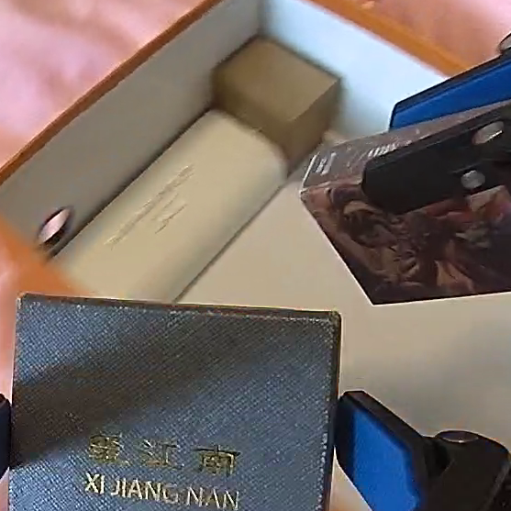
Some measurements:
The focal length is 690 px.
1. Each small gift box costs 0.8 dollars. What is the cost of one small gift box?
0.8 dollars
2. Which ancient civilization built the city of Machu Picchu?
The Inca civilization built Machu Picchu.
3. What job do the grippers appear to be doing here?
Handling small boxes over a larger open box
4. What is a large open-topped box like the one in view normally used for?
It is used for storing or carrying things.
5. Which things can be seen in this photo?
Small boxes, a cream case, a larger open box, gripper fingers and pink fabric
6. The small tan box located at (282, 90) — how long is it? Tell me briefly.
74 millimetres.
